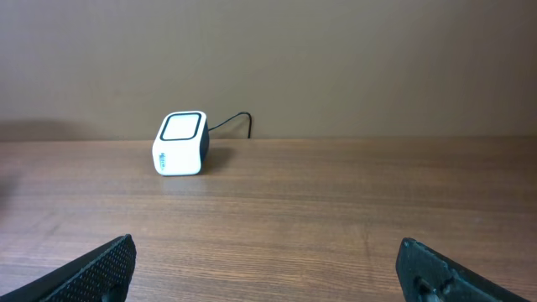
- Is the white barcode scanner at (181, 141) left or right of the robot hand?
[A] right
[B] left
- B
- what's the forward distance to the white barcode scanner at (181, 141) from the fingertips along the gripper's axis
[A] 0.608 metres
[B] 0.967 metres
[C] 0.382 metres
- C
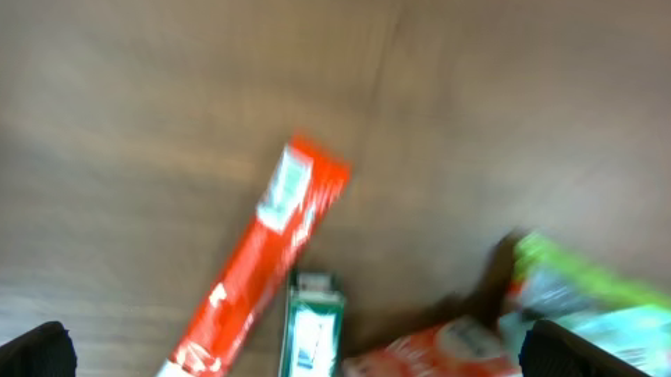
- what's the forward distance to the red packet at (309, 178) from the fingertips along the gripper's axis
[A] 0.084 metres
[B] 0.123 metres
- B
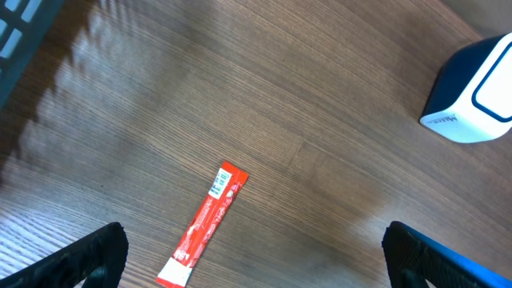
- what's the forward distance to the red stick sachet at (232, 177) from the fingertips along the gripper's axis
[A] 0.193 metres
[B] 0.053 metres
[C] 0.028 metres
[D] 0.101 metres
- A
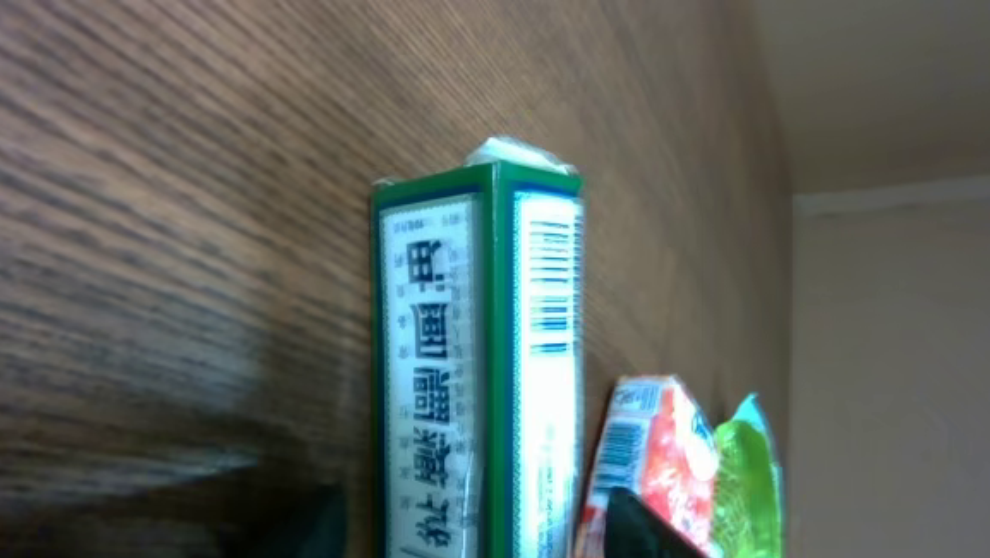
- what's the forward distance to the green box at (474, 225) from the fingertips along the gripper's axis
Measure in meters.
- 0.009 metres
